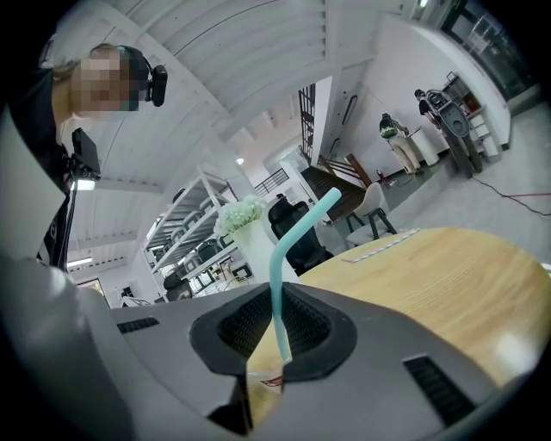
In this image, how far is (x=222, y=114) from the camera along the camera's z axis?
1579 mm

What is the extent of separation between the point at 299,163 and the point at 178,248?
259.32 inches

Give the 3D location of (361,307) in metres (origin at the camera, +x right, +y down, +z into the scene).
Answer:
(0.054, 0.056, 0.065)

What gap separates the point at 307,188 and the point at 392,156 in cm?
258.6

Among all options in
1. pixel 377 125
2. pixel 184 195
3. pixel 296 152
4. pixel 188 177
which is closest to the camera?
pixel 184 195

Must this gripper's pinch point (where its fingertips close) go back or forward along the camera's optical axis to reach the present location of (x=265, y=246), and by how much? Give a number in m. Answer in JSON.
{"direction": "forward", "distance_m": 0.175}

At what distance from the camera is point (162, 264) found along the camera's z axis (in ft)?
5.32

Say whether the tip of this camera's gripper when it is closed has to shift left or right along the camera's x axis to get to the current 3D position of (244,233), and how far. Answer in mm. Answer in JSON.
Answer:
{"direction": "left", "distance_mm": 63}

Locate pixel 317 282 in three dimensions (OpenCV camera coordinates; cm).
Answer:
(11.8, 18.3, 35.1)

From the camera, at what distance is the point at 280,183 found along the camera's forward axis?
6805mm

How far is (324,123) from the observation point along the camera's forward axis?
9.747 feet

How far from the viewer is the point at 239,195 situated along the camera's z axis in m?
1.71

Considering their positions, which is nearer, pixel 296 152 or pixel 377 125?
pixel 377 125

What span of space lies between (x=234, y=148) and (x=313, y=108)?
4324mm

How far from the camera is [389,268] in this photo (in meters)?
0.21

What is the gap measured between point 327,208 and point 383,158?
4.59m

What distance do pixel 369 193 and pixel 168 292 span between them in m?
2.54

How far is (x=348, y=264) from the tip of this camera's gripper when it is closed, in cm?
31.8

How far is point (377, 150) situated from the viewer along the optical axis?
9.891 ft

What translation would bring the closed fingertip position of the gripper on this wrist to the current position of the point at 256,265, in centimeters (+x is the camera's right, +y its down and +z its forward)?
(-3.7, 4.9, 17.0)

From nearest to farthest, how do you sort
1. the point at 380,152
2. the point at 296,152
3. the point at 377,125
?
the point at 377,125 < the point at 380,152 < the point at 296,152

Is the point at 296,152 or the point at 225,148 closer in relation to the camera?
the point at 225,148

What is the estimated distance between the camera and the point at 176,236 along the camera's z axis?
154.7 cm

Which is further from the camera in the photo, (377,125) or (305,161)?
(305,161)

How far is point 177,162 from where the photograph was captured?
6.240 ft

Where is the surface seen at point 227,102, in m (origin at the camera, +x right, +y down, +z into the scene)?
(-0.740, -1.755, 1.491)

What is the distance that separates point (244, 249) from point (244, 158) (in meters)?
7.07
